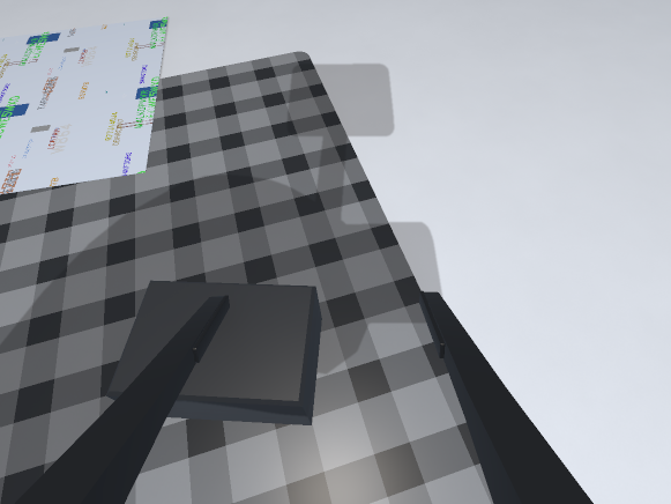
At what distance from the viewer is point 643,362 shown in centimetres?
17.6

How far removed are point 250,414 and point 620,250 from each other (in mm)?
202

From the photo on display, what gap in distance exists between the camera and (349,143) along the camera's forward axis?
10.41 inches

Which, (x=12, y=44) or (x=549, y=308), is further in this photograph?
(x=12, y=44)

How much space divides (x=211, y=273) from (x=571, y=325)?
0.180 meters

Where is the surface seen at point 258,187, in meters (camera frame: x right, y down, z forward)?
(-0.047, -0.040, 0.246)

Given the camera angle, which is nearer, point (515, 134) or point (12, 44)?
point (515, 134)

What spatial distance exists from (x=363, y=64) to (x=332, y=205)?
15.2 cm

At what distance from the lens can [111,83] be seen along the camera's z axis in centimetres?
31.8

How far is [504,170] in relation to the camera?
0.246 meters

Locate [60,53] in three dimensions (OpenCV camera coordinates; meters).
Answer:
(-0.237, -0.171, 0.348)

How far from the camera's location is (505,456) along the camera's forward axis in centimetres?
8.0

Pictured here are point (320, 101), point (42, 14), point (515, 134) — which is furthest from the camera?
point (42, 14)

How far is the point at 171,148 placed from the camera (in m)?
0.271

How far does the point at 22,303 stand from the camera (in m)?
0.208

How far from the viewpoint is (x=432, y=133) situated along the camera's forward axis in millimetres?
269

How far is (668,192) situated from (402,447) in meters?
0.213
